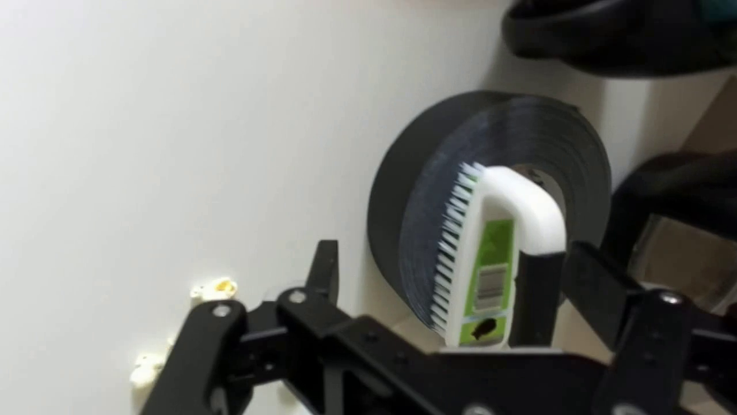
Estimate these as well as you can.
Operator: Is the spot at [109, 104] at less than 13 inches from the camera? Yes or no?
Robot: Yes.
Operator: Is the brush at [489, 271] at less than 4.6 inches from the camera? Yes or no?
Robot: No.
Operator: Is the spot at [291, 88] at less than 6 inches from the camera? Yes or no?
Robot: No.
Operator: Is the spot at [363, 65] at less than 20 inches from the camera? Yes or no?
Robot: Yes.
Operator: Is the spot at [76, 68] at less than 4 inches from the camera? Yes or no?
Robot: No.
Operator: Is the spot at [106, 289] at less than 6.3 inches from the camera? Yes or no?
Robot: No.
